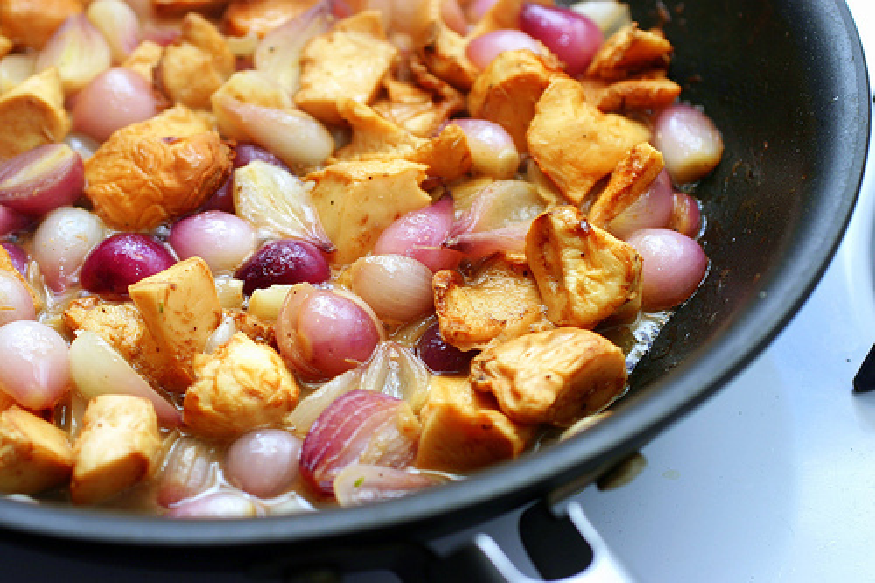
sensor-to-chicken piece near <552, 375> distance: 294 millimetres
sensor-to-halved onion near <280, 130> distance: 372 millimetres
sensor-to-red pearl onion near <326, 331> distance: 318 millimetres
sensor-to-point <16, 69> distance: 405 millimetres
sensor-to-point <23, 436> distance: 287 millimetres
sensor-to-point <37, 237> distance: 354 millimetres
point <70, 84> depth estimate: 393 millimetres
